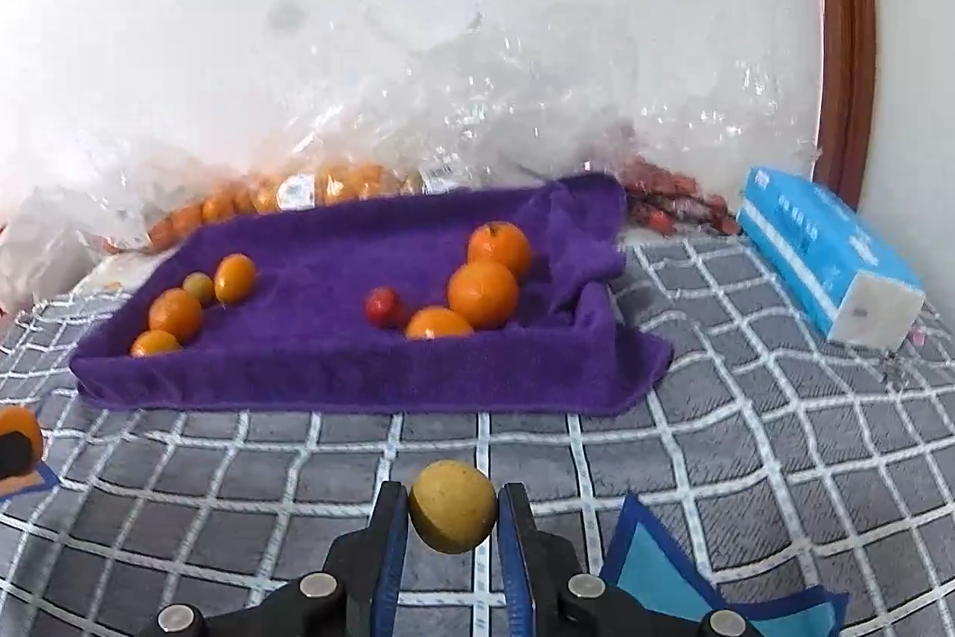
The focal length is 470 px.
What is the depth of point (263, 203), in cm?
47.9
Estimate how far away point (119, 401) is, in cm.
24.6
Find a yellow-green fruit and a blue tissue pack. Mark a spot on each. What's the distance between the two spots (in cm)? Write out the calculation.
Yellow-green fruit: at (453, 504), depth ≈ 11.1 cm
Blue tissue pack: at (847, 277), depth ≈ 19.9 cm
Difference in the image plane ≈ 24.9 cm
Depth difference = 19.9 - 11.1 = 8.8 cm
Total distance = √(difference in the image plane² + depth difference²) = √(24.9² + 8.8²) = 26.4 cm
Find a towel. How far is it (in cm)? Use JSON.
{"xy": [301, 346], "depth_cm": 21.9}
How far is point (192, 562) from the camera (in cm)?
16.8
